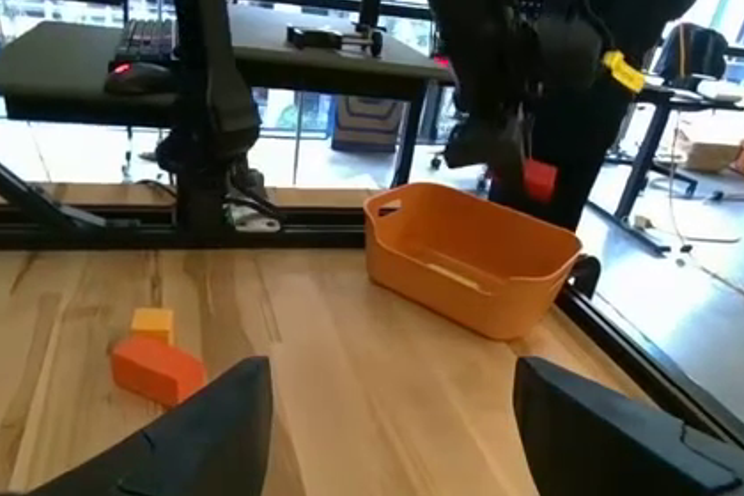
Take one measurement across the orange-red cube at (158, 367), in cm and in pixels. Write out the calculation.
Physical size ~ 3.9 cm
Edge pixels: (147, 396), (168, 345)
Size in pixels = sqrt((168 - 147)**2 + (396 - 345)**2) = 55 px
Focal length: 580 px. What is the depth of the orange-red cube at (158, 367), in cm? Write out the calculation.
Depth = focal length * physical size / size in pixels = 580 * 3.9 / 55 = 41.1 cm
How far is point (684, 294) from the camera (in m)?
2.656
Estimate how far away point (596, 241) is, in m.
3.072
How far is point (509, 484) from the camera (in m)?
0.396
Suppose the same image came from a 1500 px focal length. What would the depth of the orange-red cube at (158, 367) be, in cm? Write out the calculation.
Depth = focal length * physical size / size in pixels = 1500 * 3.9 / 55 = 106.4 cm
